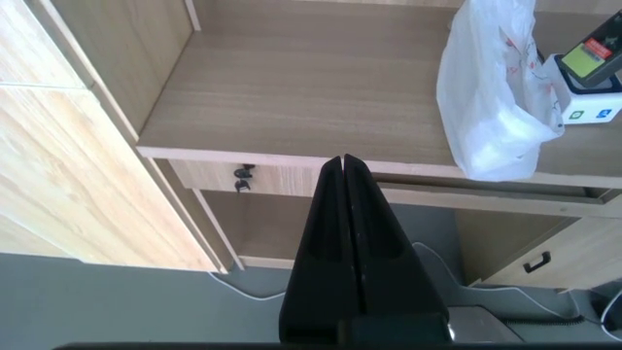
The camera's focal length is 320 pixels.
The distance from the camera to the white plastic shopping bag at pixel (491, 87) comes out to 405 millimetres.
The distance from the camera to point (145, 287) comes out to 1119 millimetres.
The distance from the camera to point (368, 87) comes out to 592 millimetres.
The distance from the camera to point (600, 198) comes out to 589 millimetres.
